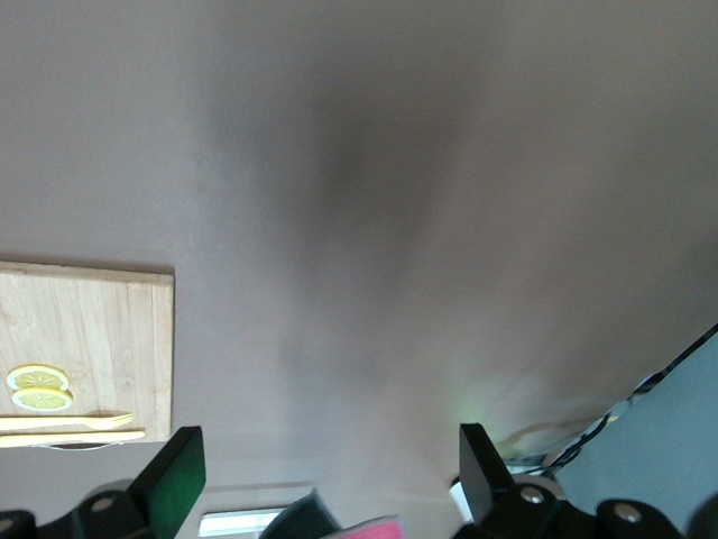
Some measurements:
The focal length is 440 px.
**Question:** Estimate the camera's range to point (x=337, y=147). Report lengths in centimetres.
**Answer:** 39.0 cm

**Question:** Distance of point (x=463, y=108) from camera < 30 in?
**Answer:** Yes

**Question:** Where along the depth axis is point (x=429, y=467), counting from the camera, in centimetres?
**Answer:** 96.6 cm

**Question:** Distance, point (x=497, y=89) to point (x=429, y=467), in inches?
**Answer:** 33.0 in

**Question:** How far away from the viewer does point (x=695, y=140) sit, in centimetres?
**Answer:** 45.6 cm

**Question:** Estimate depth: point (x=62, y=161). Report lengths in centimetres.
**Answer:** 35.2 cm

